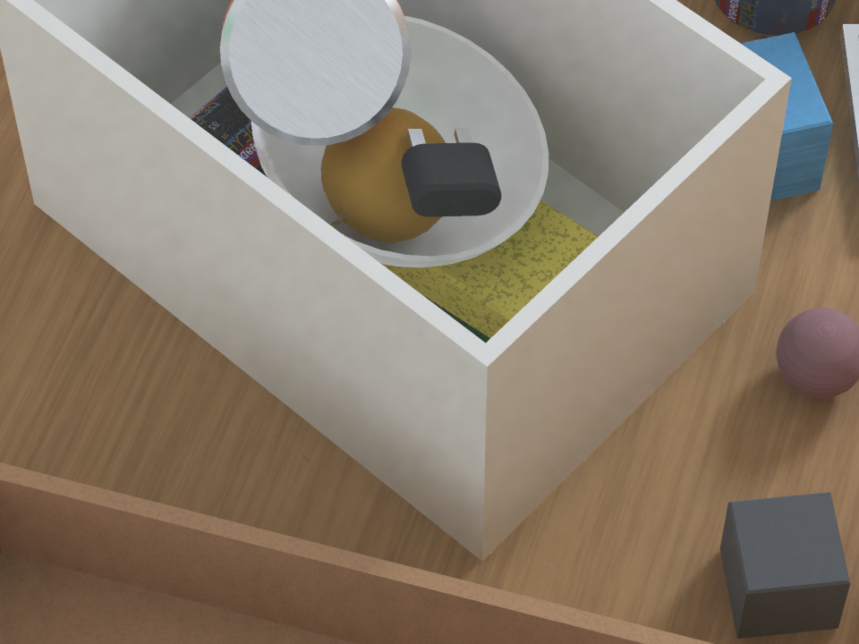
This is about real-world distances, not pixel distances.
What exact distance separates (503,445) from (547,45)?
0.730 ft

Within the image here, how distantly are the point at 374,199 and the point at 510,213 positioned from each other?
0.081m

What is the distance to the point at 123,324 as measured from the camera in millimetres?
1331

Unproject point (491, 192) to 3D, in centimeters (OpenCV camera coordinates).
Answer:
(2.8, -5.7, 121.6)

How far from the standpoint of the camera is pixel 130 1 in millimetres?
1312

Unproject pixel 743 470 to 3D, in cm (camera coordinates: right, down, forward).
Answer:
(14.7, 7.0, 128.5)

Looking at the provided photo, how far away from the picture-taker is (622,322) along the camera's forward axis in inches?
47.80

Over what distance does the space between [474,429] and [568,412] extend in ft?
0.250

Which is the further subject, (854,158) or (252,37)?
(854,158)

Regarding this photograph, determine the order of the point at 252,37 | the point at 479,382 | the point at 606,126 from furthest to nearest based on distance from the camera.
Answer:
the point at 606,126
the point at 252,37
the point at 479,382

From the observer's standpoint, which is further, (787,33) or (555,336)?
(787,33)

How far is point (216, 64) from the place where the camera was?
1412 mm

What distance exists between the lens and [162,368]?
1317 millimetres

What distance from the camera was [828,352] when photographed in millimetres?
1274

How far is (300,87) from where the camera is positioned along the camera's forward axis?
1.219 meters

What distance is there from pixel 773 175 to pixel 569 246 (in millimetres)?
109

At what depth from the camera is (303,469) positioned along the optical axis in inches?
50.67
